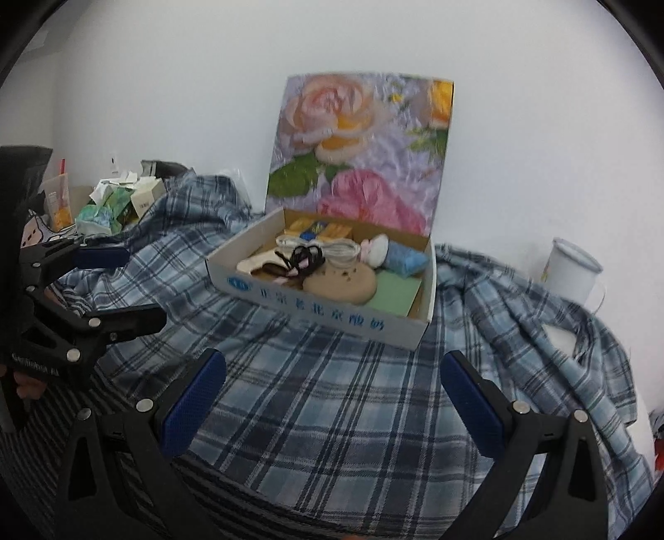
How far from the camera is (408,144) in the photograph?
329mm

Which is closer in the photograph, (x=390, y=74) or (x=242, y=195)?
(x=390, y=74)

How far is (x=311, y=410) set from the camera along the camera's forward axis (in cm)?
16.5

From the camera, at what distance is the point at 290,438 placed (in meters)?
0.14

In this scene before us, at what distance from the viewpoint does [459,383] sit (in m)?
0.09

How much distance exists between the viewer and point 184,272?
0.30 m

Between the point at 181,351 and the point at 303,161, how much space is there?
1.127ft

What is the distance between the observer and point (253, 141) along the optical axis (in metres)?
0.46

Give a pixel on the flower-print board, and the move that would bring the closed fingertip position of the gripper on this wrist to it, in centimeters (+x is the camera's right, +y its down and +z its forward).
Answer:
(361, 154), offset (4.6, -22.6, 23.0)

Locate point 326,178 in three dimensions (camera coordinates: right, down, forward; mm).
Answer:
(-7, -160, 392)

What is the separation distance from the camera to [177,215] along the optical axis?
38.4 centimetres

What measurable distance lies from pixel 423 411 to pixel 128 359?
25.7cm

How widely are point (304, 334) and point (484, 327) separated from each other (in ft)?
0.62

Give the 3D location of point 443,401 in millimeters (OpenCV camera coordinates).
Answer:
(90, 98, 172)

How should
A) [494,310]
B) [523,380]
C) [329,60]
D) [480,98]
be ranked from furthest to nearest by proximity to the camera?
[329,60], [480,98], [494,310], [523,380]

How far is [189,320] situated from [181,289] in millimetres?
61

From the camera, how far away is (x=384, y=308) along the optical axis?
0.26 m

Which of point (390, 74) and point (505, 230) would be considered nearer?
point (390, 74)
